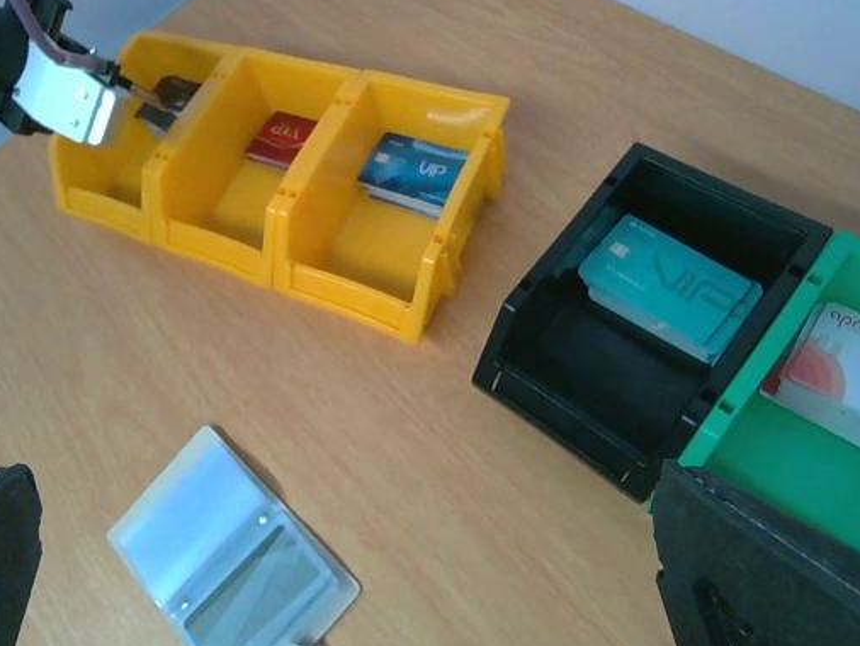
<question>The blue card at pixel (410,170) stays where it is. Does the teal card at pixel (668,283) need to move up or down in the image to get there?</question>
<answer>up</answer>
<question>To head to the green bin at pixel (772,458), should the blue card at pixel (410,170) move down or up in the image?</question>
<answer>down</answer>
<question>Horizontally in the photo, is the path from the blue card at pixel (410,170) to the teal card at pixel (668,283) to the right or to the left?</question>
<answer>right</answer>
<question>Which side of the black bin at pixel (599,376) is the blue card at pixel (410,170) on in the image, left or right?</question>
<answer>left</answer>
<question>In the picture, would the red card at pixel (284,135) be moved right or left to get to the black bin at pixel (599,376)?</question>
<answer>right</answer>
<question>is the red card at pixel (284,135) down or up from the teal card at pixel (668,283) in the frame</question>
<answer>up</answer>
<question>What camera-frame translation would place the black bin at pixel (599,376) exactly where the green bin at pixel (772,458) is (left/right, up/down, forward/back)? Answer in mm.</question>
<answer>right 82, down 39, back 53</answer>
